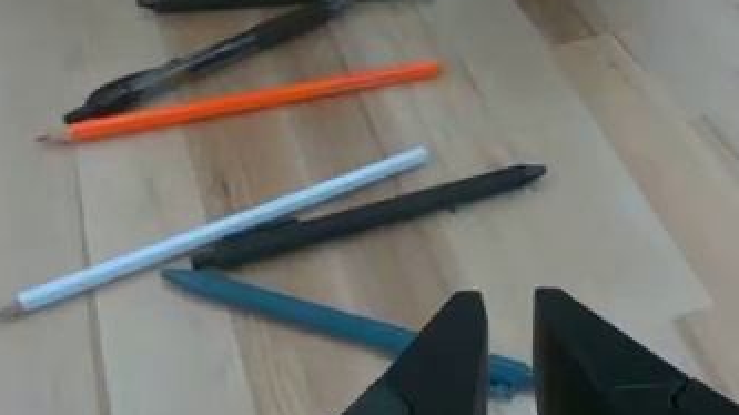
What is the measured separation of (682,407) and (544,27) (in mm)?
319

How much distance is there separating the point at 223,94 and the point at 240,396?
140mm

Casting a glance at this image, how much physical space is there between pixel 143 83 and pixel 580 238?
198 mm

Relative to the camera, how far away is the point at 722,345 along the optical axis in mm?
262

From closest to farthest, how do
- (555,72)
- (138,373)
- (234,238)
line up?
1. (138,373)
2. (234,238)
3. (555,72)

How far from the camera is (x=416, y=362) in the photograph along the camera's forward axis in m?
0.078

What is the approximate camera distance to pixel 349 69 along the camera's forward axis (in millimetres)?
339

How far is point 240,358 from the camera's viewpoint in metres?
0.258

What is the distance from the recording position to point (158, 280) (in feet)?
0.900

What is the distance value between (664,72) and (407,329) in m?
0.192

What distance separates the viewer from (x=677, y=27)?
362mm

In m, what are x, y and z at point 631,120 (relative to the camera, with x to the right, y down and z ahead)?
(0.123, -0.040, 0.325)

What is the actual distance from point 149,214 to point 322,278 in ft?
0.242

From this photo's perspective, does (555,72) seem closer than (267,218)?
No

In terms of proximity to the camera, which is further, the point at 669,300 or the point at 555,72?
the point at 555,72

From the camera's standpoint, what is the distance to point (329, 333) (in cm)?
26.3

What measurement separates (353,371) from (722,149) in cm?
19.6

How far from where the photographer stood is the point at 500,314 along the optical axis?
0.268 metres

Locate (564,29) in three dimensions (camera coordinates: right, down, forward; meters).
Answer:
(0.100, -0.091, 0.359)

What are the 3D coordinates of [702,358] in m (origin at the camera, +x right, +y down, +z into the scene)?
(0.125, 0.057, 0.259)

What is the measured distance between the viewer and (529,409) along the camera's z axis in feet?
0.813

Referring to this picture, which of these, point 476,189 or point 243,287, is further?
point 476,189

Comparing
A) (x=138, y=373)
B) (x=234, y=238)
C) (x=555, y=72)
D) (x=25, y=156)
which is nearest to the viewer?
(x=138, y=373)
